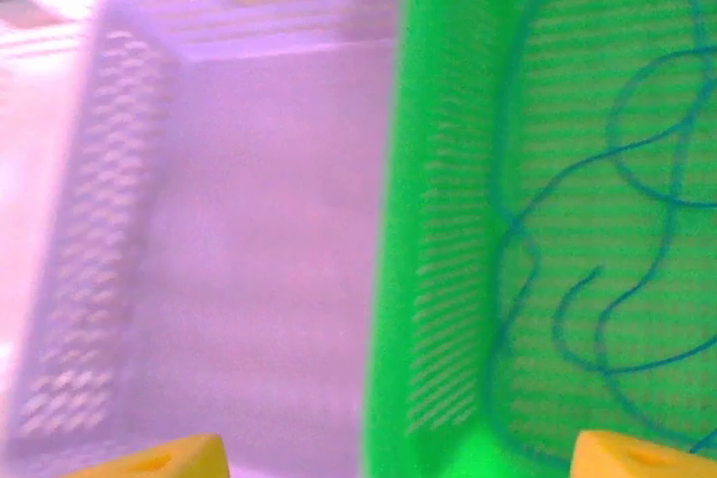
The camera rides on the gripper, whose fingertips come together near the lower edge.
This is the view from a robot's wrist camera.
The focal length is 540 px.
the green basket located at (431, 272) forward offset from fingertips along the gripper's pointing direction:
15.6 cm
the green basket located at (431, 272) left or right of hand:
right
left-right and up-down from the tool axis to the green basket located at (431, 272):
right: 1.7 cm / down: 4.4 cm
